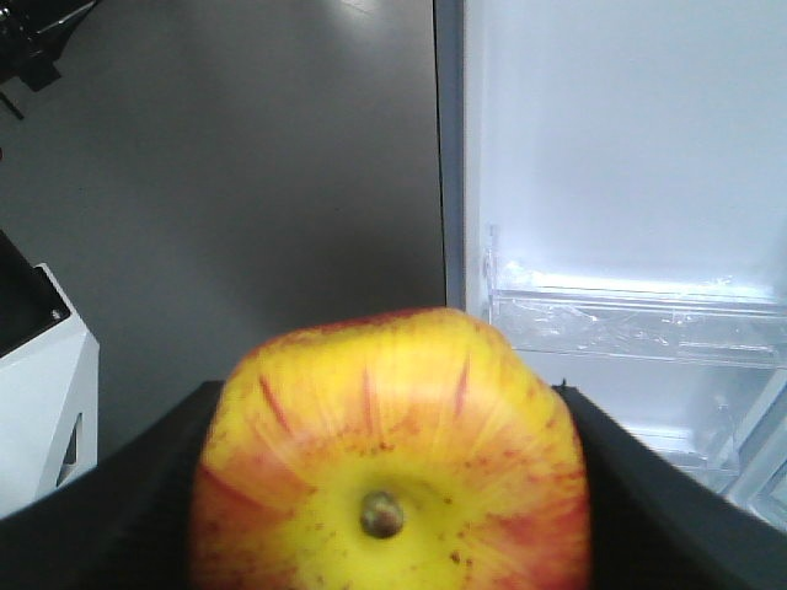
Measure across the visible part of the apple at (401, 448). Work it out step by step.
Actual size ~ 5.6 cm
Edges: (203, 448), (581, 448)
Size in the image = 581 - 203 = 378 px
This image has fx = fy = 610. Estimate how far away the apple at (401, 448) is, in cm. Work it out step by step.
Distance = focal length * actual size / size in the image = 610 * 5.6 / 378 = 9.0 cm
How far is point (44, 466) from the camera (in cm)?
44.8
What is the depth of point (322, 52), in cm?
247.8
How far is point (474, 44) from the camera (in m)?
0.37
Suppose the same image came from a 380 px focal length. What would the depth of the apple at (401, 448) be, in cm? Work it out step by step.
Distance = focal length * actual size / size in the image = 380 * 5.6 / 378 = 5.6 cm
